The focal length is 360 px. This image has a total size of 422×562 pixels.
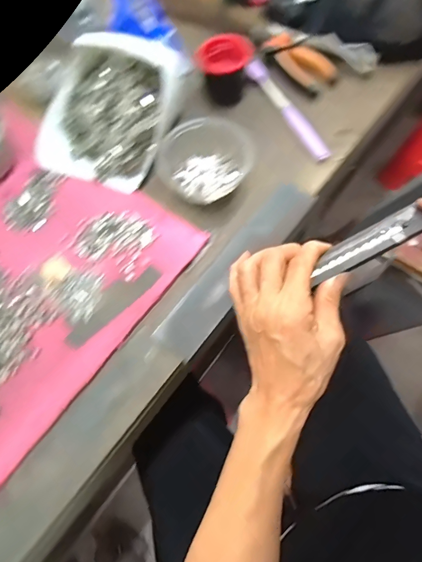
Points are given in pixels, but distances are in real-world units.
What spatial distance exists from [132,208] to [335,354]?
289 mm

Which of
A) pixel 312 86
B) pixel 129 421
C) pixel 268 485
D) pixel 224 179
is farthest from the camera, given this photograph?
pixel 312 86

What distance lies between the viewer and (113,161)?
45.0cm

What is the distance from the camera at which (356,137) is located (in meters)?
0.48

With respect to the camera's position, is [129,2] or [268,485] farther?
[129,2]

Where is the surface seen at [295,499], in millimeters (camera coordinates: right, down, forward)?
(124, 321, 530)

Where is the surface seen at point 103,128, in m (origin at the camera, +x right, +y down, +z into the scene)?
(-0.135, -0.191, 0.453)

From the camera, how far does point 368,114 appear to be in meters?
0.48

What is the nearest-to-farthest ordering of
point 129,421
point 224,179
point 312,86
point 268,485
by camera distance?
point 268,485
point 129,421
point 224,179
point 312,86

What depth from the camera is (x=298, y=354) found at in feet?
0.85

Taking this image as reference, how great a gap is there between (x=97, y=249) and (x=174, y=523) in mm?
380

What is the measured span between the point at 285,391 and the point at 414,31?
19.21 inches

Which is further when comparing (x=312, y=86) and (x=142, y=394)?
(x=312, y=86)

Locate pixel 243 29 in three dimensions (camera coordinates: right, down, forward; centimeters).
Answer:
(4.9, -38.5, 55.1)

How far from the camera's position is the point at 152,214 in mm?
432

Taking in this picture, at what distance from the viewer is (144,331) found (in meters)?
0.39

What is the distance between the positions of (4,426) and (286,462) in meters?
0.27

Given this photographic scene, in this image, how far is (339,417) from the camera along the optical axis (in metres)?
0.54

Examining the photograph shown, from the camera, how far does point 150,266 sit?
1.338ft

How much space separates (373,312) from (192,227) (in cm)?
32.4

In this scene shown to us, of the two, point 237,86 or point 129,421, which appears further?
point 237,86

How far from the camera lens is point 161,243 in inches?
16.38

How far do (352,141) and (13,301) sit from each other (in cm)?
46.0
